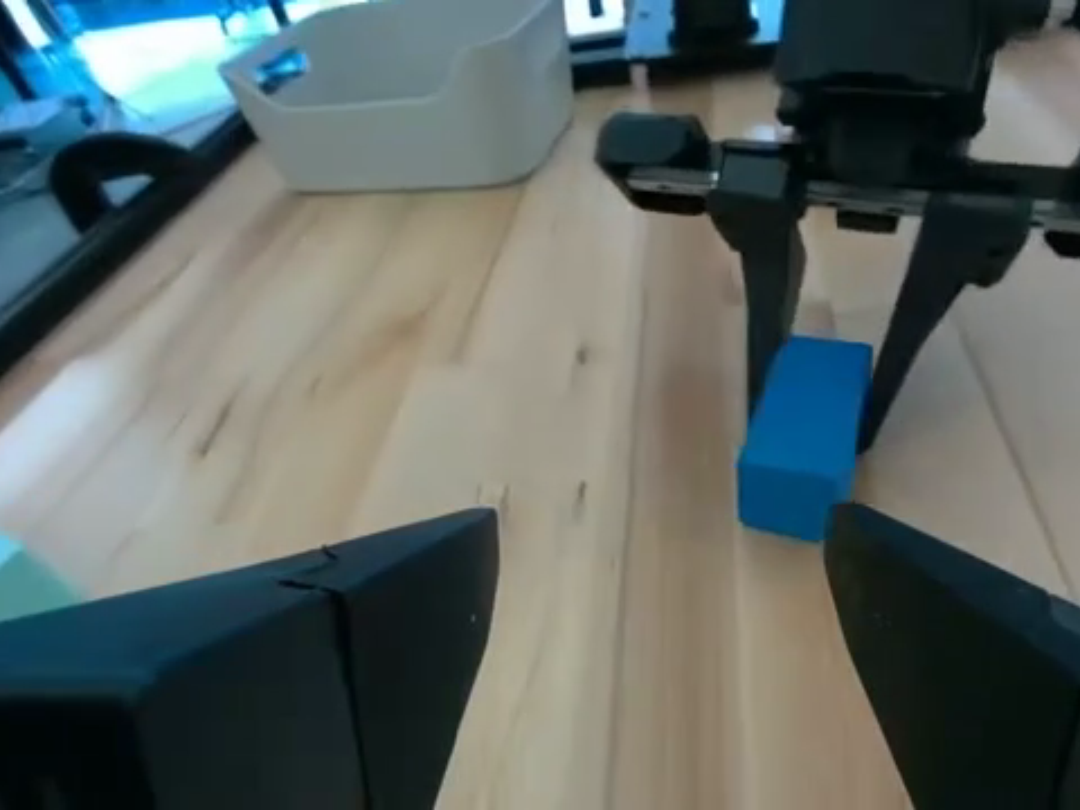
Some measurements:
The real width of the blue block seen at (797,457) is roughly 31 mm.
